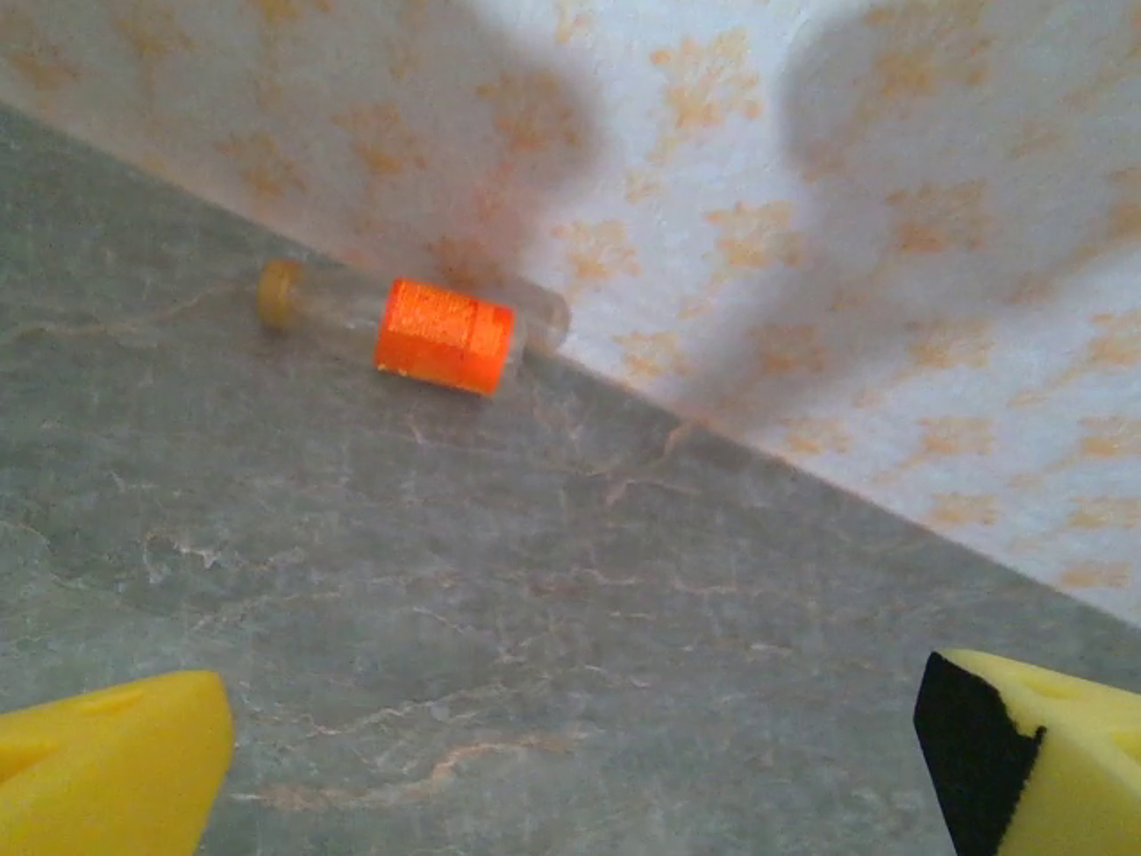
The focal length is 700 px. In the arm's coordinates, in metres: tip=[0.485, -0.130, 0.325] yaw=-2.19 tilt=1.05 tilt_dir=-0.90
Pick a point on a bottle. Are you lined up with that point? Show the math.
Bottle: pixel (414, 329)
Spot straight below the gripper: (299, 798)
Error right in the image ≈ 0.013 m
Error up in the image ≈ 0.242 m
Image right, in the arm's axes = (cos(yaw), sin(yaw)) = (cos(-2.19), sin(-2.19)) = (-0.580, -0.814)
Image up, in the arm's axes = (-sin(yaw), cos(yaw)) = (0.814, -0.580)
Move = error right × image right + error up × image up = 0.013 × (-0.580, -0.814) + 0.242 × (0.814, -0.580) = (0.189, -0.151) m
Goal = tip + move = (0.485, -0.130) + (0.189, -0.151) = (0.674, -0.281) m
Length of the move = √(0.189² + (-0.151)²) = 0.242 m
Lined up (within 0.02 m)? 0.242 ≥ 0.02, so no
